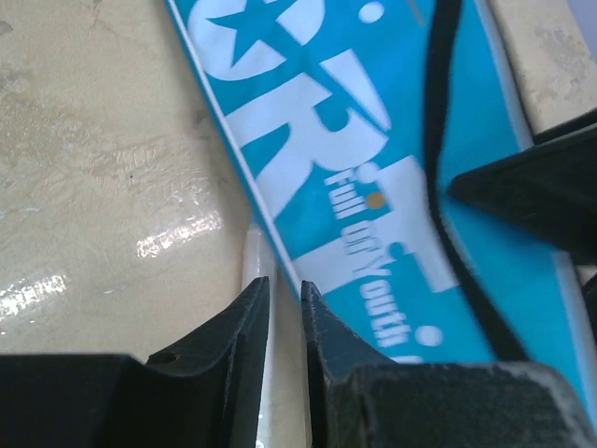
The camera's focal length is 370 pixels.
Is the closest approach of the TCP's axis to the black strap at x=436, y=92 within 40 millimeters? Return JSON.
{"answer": false}

